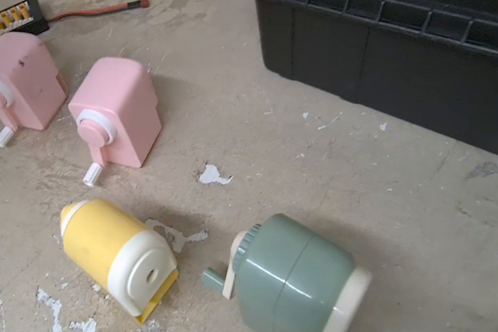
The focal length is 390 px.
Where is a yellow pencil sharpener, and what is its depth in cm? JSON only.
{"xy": [116, 250], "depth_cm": 23.9}
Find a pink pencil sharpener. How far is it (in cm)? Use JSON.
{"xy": [113, 106], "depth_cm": 32.8}
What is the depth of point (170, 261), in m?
0.272
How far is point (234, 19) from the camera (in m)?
0.495
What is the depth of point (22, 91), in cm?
39.9
